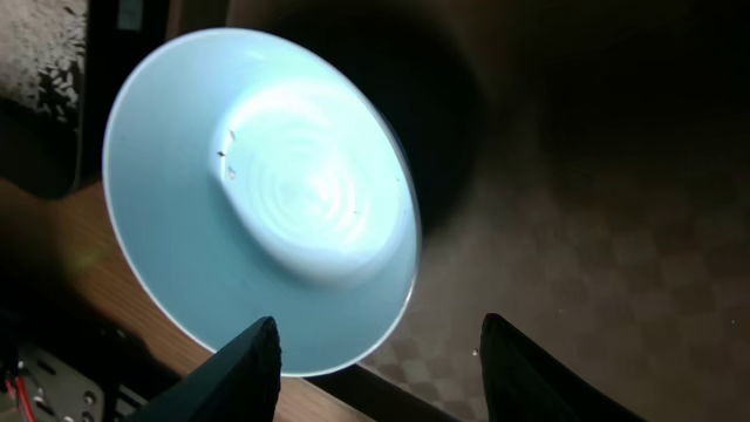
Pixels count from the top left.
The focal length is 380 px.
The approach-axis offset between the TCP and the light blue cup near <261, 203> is 3.4 inches.
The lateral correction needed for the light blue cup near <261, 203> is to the left.
